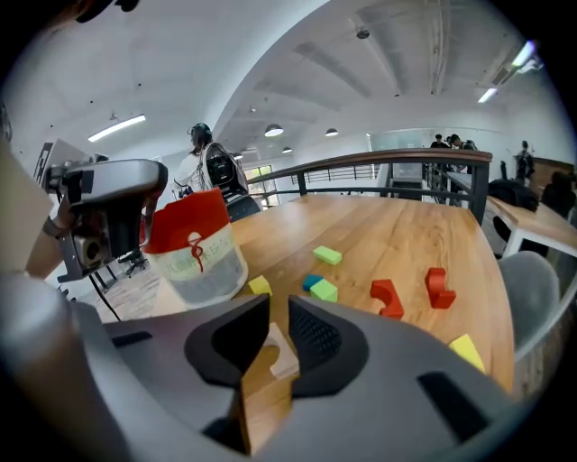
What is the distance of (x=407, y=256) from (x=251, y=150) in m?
6.240

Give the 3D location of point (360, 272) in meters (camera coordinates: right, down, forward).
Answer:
(0.150, 0.078, 0.233)

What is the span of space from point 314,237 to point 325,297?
0.765 ft

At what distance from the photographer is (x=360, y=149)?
447.4 centimetres

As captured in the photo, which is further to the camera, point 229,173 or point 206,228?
point 229,173

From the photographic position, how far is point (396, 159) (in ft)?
1.829

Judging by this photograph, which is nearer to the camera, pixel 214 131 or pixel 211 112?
pixel 211 112

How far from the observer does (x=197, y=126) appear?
738 mm

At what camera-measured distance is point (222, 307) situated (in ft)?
0.243

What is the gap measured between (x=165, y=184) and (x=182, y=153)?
418.2 cm

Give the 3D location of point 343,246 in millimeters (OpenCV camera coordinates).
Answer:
(153, 40, 322)

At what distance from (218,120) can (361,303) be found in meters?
2.758

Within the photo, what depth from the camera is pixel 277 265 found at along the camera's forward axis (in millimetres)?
315

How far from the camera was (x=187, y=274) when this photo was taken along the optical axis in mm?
188

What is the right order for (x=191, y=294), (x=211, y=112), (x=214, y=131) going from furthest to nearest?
(x=214, y=131) > (x=211, y=112) > (x=191, y=294)

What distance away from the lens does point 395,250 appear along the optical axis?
9.96 inches

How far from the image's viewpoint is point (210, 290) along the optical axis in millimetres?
214
